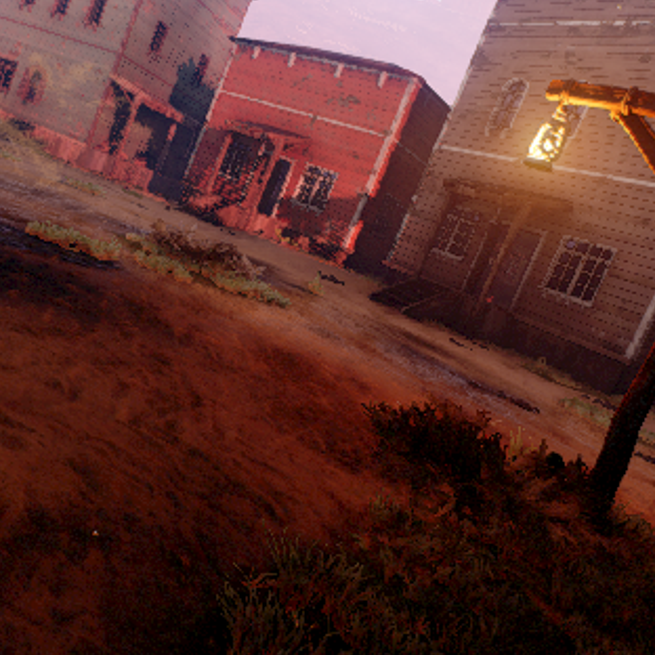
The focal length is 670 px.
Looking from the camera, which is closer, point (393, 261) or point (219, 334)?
point (219, 334)

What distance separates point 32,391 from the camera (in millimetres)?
3088

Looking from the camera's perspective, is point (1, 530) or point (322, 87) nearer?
point (1, 530)

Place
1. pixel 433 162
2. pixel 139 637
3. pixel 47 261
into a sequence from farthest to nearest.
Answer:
pixel 433 162
pixel 47 261
pixel 139 637

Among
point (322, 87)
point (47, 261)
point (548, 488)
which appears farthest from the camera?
point (322, 87)

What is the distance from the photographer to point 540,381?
14219 millimetres

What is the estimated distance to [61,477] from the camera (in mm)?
2461

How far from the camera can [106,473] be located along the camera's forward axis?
2.64 meters

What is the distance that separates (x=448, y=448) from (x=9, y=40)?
104ft

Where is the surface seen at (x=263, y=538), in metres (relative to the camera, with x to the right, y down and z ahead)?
(-0.27, 0.84, 2.76)

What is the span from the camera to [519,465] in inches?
168

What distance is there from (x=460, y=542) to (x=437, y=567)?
9.3 inches

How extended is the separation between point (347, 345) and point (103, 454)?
6176 millimetres

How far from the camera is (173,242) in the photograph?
30.1ft

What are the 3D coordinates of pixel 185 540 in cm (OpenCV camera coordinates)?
(-52, 76, 244)

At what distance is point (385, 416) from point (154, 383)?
1.44 m

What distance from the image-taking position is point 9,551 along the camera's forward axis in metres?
1.91

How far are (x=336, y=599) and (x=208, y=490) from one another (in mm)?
816

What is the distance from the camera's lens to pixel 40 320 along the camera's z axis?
4.17m

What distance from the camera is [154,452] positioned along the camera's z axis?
3088 mm

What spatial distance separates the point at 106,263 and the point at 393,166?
59.3ft

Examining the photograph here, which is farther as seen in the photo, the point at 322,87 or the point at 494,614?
the point at 322,87

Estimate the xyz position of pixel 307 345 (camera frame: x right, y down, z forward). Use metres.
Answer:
(-0.26, 0.18, 7.54)
